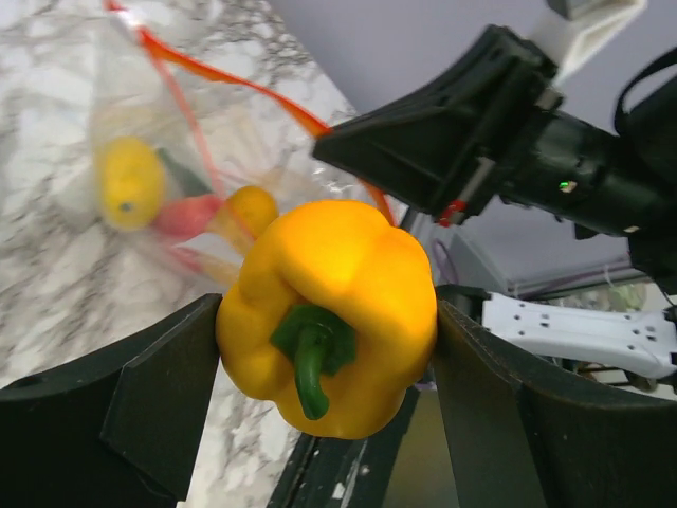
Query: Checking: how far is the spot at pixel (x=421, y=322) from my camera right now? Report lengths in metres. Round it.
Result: Approximately 0.12m
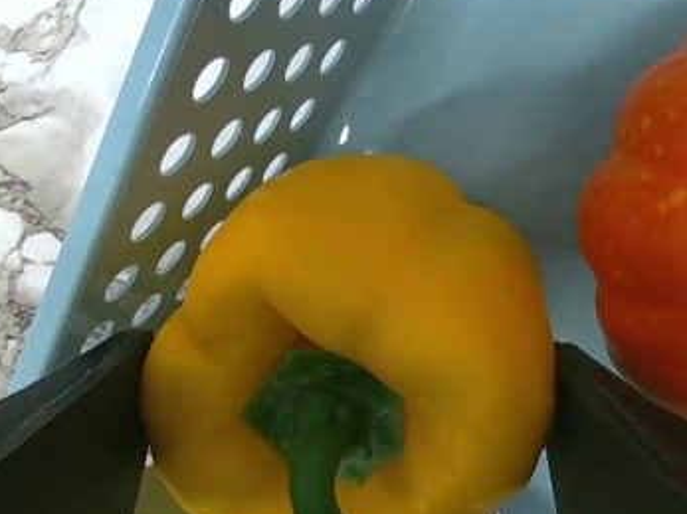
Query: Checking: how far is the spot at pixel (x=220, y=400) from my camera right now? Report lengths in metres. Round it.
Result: Approximately 0.12m
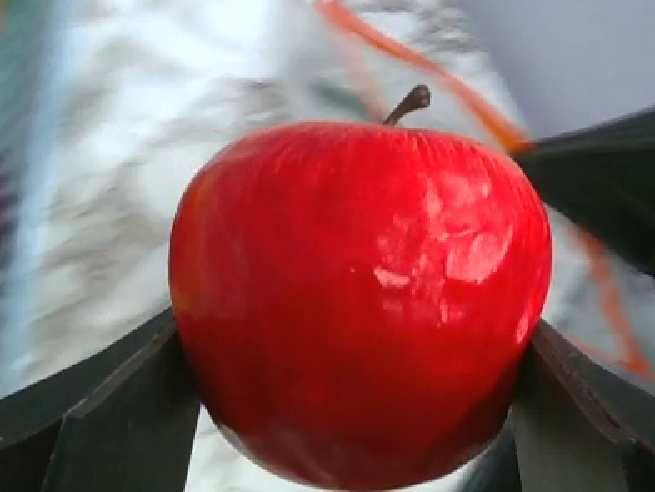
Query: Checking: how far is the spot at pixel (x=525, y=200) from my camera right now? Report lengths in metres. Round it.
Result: Approximately 0.11m
